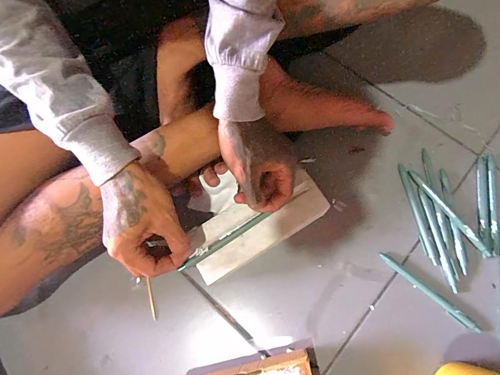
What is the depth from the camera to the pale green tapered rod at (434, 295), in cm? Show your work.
Opposite edges: (380, 253), (479, 332)
Actual size parallel to the image plane ≈ 16.3 cm
Apparent size = √((479 − 380)² + (332 − 253)²) = 127 px
Focal length ≈ 300 px
Distance = focal length × actual size / apparent size = 300 × 16.3 / 127 = 38.5 cm
